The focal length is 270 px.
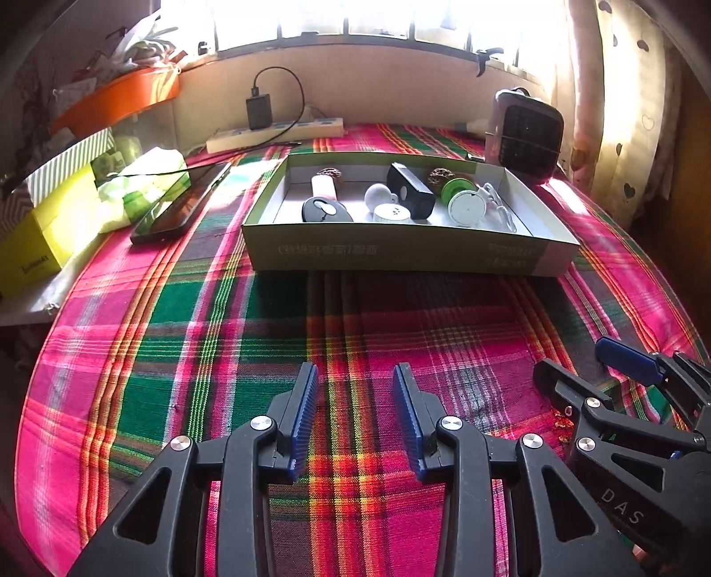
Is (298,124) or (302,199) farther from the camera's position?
(298,124)

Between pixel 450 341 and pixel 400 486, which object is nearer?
pixel 400 486

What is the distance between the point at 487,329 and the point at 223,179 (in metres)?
0.323

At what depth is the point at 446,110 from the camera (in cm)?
48.7

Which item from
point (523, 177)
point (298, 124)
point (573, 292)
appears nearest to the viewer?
point (573, 292)

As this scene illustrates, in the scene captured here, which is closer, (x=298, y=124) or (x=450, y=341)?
(x=450, y=341)

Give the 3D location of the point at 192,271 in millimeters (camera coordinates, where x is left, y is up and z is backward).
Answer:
(122, 22, -178)

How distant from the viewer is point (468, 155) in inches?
14.02

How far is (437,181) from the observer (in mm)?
237

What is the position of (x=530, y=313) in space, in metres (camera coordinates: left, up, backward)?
(-0.116, -0.008, -0.155)

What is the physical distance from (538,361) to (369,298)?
0.109 meters

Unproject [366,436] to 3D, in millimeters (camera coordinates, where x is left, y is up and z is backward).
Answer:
(-5, -58, -108)

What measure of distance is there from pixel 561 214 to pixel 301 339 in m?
0.348

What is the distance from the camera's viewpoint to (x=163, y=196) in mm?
257

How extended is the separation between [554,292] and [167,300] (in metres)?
0.284

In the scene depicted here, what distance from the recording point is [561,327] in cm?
14.7

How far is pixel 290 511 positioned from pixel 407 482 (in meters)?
0.049

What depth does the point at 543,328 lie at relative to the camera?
147 mm

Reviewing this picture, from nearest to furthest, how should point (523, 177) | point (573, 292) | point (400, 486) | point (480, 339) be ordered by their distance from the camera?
point (400, 486) < point (480, 339) < point (573, 292) < point (523, 177)

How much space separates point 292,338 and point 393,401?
0.202ft

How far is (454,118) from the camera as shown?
1.642ft

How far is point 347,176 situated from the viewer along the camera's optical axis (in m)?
0.262

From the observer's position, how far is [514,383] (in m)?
0.123
